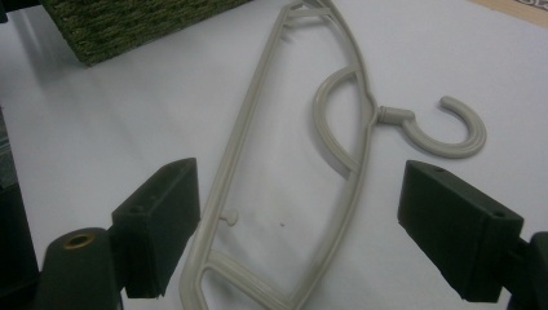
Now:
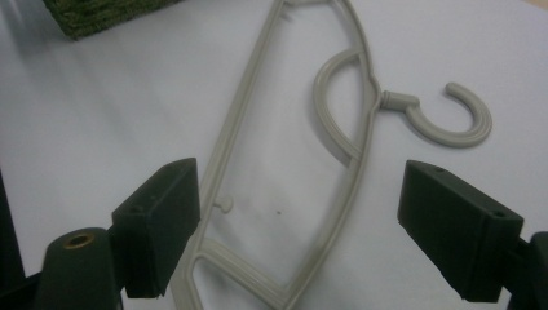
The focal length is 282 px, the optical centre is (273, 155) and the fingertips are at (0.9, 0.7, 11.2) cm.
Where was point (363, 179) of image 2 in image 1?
[362, 191]
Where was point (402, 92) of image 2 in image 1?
[398, 107]
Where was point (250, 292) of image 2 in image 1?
[255, 302]
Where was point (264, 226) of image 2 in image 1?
[268, 238]
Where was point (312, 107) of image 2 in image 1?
[312, 124]
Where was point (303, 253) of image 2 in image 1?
[305, 264]
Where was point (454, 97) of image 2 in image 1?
[449, 110]
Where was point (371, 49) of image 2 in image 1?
[368, 67]
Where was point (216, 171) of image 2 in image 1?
[222, 185]
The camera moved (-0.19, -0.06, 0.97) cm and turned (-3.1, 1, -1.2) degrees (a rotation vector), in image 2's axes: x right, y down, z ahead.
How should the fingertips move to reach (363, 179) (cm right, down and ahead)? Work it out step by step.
In image 1: (362, 191)
Lens distortion: small
Corrected for the turn = (362, 191) rotated by (3.1, -1, 1.2) degrees = (356, 177)
Parallax in x = 356 - 363 = -7 px, too small to triangulate
Depth by eye ≈ 18.5 cm
Right of the camera = (x - centre x) * depth / focal length = (363 - 273) * 18.5 / 282 = 5.9 cm
Down from the camera = (y - centre y) * depth / focal length = (179 - 155) * 18.5 / 282 = 1.6 cm
From the fingertips = (right, down, depth) - fingertips = (5.9, 1.6, 18.5) - (0.9, 0.7, 11.2) = (5.0, 0.9, 7.3) cm
Between the fingers? no
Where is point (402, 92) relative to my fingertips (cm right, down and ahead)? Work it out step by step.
In image 1: (398, 107)
Lens distortion: small
Corrected for the turn = (398, 107) rotated by (3.1, -1, 1.2) degrees = (395, 94)
Parallax in x = 395 - 402 = -7 px, too small to triangulate
Depth by eye ≈ 23.0 cm
Right of the camera = (x - centre x) * depth / focal length = (402 - 273) * 23.0 / 282 = 10.5 cm
Down from the camera = (y - centre y) * depth / focal length = (92 - 155) * 23.0 / 282 = -5.1 cm
From the fingertips = (right, down, depth) - fingertips = (10.5, -5.1, 23.0) - (0.9, 0.7, 11.2) = (9.6, -5.8, 11.8) cm
Between the fingers? no
